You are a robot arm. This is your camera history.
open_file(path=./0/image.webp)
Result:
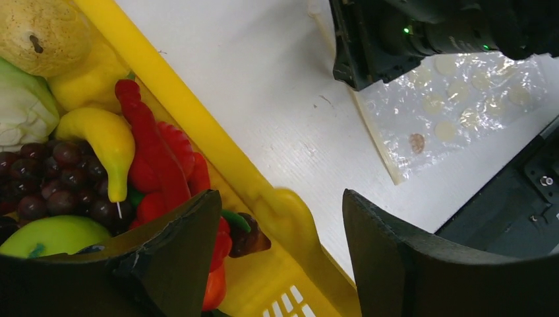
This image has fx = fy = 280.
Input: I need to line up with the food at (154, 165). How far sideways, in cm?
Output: left by 10.6
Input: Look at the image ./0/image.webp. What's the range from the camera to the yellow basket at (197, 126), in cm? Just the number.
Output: 12.7
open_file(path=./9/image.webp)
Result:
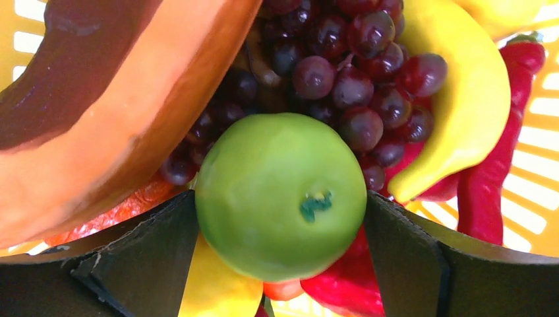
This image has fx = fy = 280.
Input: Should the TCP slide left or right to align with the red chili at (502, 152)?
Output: right
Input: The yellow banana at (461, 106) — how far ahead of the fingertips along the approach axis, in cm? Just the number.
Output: 2.8
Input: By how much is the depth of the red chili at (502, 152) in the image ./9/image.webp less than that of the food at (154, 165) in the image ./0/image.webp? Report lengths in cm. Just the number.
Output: 9.7
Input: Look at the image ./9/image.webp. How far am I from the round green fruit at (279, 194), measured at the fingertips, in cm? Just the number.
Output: 4.4
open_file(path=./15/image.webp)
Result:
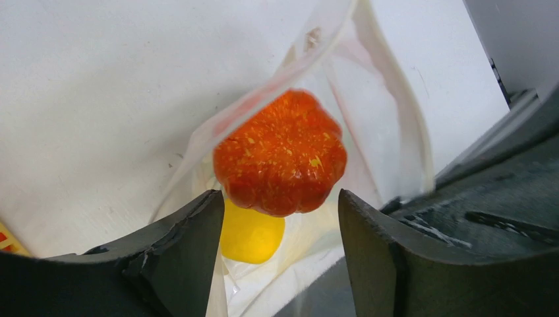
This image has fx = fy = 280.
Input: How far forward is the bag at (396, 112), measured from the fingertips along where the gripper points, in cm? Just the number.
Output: 24.2
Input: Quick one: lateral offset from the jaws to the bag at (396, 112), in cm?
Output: right by 17.1
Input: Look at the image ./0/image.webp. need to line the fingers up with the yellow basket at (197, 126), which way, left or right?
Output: left
